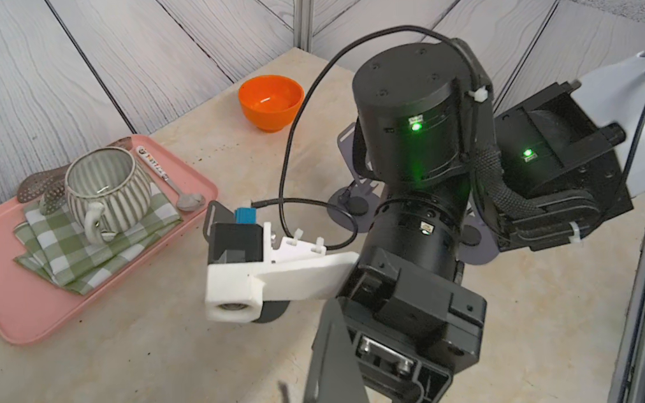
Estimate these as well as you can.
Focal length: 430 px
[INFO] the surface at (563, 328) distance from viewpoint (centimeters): 53
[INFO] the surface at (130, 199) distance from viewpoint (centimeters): 50
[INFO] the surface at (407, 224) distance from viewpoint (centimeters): 25
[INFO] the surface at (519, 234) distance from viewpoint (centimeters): 27
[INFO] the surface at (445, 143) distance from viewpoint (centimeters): 24
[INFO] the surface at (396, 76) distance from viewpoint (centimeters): 23
